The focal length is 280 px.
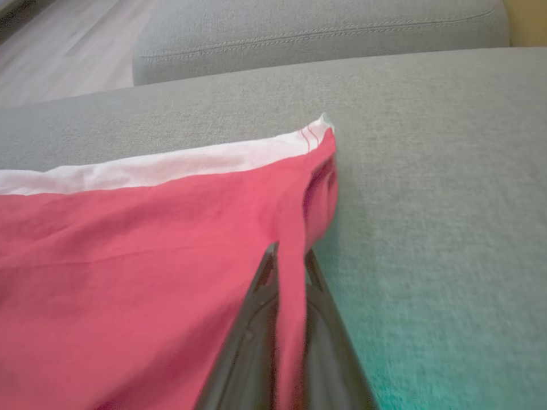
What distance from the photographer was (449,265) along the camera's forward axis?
116mm

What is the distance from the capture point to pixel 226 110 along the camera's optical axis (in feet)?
0.721

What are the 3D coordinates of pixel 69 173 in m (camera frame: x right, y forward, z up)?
(-0.131, 0.185, 0.020)

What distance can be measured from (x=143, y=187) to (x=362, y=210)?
12.2 cm

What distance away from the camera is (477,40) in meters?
0.346

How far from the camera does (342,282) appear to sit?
120mm

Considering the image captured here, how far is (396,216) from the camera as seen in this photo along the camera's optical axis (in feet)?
0.444

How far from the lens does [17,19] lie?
220.3 cm

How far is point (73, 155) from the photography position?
219 millimetres

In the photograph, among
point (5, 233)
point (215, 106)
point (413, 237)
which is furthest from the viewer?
point (215, 106)

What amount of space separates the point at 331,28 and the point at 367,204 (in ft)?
1.044

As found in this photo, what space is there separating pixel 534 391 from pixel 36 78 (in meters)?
1.900

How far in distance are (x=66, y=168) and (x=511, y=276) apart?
0.254 m

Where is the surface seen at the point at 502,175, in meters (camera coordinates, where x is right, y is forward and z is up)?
(0.119, 0.140, 0.015)

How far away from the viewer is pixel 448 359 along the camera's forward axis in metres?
0.096

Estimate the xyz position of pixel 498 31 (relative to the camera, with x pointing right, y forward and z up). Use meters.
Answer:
(0.286, 0.349, 0.221)

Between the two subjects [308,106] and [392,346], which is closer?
[392,346]

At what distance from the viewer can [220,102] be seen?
23.0 cm

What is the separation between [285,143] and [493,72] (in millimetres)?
171

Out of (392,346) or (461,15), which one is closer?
(392,346)

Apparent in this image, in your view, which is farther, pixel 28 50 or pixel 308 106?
pixel 28 50

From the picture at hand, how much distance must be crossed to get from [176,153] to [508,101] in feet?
0.707

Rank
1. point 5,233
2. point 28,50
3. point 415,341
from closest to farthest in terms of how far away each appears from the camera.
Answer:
point 415,341 → point 5,233 → point 28,50
